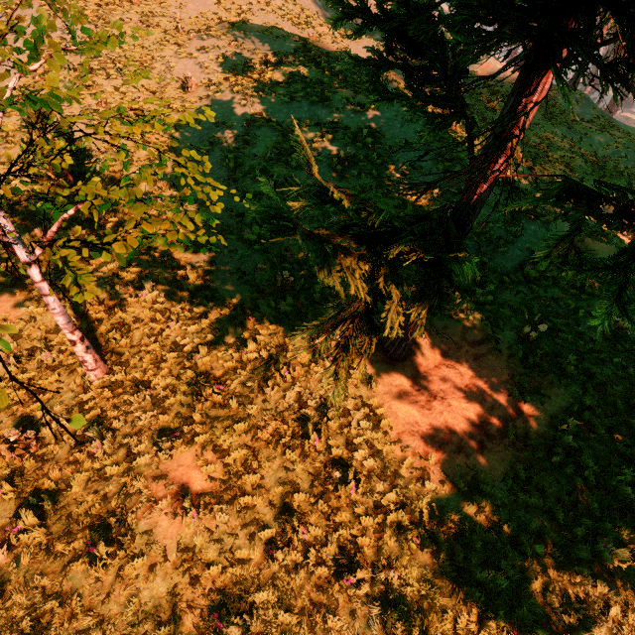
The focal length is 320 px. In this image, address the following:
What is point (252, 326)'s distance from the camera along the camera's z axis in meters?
8.49

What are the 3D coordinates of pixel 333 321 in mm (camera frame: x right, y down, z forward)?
(183, 50, 3551)

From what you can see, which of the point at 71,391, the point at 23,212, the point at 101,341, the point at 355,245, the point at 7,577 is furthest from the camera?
the point at 23,212

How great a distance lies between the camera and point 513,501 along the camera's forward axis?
6.00 metres

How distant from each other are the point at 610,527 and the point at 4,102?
10.4m

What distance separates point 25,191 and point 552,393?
17.0 m

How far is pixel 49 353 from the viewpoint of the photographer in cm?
775

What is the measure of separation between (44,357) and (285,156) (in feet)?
33.5

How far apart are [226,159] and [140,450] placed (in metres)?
10.3

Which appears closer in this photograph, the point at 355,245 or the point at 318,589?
the point at 355,245

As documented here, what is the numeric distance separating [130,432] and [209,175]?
984cm

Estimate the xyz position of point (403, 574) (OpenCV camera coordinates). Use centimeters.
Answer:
(137, 412, 508)

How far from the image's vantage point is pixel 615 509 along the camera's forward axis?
20.2ft

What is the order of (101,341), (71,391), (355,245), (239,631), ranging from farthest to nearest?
(101,341), (71,391), (239,631), (355,245)

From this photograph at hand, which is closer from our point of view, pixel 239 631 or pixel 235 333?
pixel 239 631

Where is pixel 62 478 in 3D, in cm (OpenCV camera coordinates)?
(-479, 303, 596)

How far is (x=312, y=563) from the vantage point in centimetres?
520

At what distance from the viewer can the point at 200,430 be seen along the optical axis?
21.3 ft

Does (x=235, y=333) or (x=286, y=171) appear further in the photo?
(x=286, y=171)

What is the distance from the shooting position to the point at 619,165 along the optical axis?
2228 centimetres

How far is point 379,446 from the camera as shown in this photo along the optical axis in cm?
639

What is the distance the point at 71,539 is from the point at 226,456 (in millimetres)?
2667

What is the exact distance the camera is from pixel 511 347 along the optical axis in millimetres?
8430
